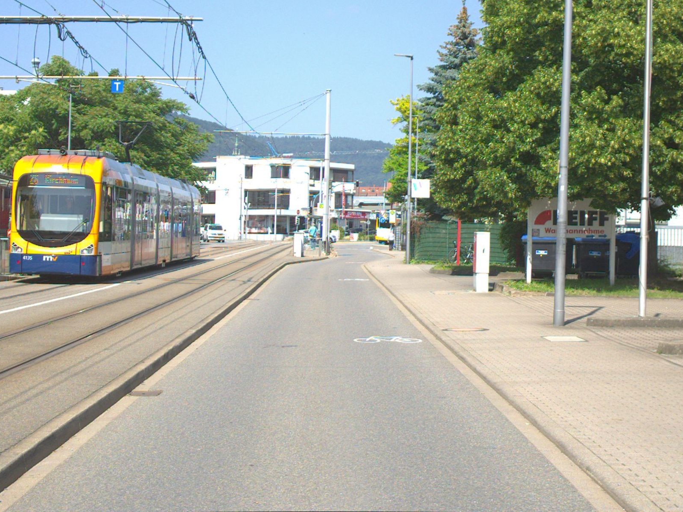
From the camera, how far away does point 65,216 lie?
3686 cm

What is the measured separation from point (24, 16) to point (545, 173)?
44.9 ft

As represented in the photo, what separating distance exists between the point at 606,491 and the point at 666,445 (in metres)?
1.85

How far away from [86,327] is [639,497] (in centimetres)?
1307

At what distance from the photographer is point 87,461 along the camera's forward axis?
31.5 ft

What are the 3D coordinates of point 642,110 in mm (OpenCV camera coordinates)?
(7146, -3435, 34891)

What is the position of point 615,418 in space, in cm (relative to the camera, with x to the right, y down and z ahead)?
(216, 128, 1158)

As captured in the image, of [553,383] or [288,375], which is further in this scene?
[288,375]

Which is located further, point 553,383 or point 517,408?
point 553,383

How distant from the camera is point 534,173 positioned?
1416 inches

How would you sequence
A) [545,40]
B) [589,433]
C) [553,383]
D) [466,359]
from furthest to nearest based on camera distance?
1. [545,40]
2. [466,359]
3. [553,383]
4. [589,433]

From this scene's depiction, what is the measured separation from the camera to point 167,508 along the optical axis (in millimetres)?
8097

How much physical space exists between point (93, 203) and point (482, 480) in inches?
1184

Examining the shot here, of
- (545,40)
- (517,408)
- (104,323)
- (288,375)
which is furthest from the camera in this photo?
(545,40)

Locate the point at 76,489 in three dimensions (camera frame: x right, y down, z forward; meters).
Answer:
(-1.56, 1.37, 8.60)

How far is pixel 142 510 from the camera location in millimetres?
7916

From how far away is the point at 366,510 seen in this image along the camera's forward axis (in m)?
7.93

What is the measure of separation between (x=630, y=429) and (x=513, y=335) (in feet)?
32.8

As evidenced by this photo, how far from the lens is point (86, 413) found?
36.6 feet

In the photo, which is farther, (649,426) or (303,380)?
(303,380)

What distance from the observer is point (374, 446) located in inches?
409

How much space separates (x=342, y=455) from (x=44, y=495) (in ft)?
7.44

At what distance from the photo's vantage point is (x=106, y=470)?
914 cm
